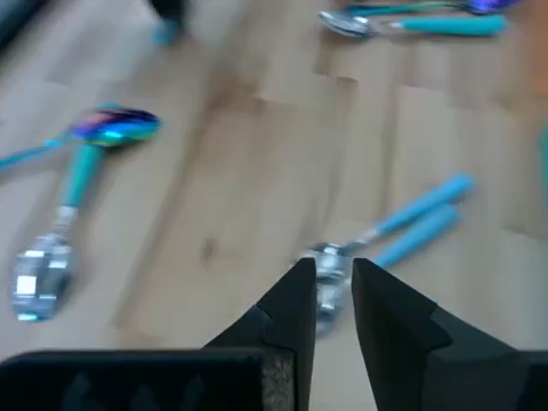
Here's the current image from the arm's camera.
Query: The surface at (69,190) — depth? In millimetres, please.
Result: 305
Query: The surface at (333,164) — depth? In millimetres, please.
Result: 306
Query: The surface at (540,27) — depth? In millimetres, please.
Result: 376
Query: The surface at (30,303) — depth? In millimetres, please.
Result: 262
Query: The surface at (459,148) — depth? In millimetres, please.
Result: 305
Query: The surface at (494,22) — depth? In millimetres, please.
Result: 367
